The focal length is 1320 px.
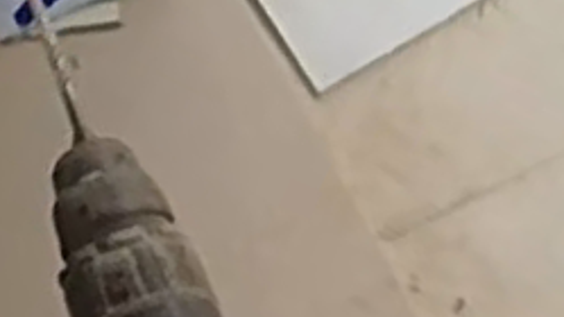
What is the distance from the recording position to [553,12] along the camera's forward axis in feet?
2.227

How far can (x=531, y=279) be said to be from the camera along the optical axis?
629 millimetres

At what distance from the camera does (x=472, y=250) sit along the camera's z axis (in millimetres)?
635

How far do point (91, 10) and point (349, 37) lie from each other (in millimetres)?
130

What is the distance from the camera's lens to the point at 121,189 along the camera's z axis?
49.7 centimetres

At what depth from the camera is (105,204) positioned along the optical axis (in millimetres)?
488

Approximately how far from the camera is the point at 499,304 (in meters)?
0.625

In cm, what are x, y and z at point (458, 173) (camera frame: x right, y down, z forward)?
(8.7, 0.7, 64.8)

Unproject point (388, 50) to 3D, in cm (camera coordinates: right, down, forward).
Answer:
(5.4, -5.5, 67.0)

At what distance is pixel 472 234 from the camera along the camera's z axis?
0.637 meters

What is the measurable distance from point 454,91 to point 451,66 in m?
0.014

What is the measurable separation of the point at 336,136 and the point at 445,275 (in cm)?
8.7

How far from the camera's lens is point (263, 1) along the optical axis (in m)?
0.679

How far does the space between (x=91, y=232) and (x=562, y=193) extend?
26.0cm

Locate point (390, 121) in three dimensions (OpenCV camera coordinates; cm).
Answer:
(5.4, -1.9, 65.6)

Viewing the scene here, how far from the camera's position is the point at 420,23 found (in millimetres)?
674

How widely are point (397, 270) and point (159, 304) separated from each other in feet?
0.618
